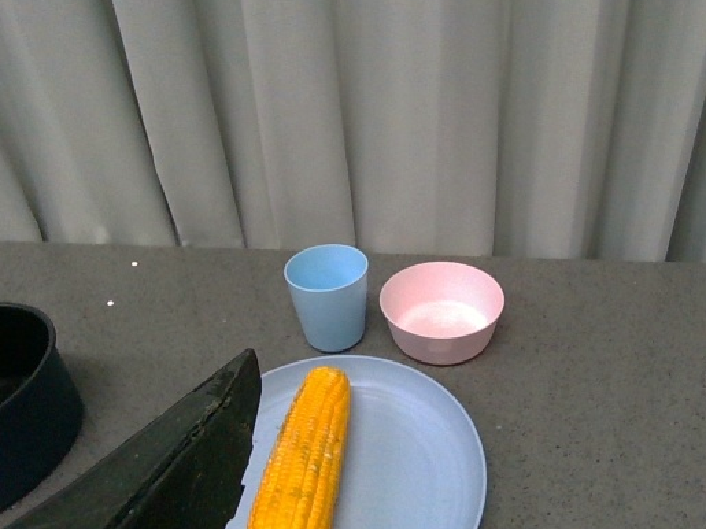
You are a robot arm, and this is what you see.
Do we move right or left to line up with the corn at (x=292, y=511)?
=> left
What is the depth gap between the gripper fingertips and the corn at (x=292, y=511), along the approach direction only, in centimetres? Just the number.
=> 12.7
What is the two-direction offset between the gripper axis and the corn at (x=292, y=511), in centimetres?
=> 9.1 left; 23.8 down
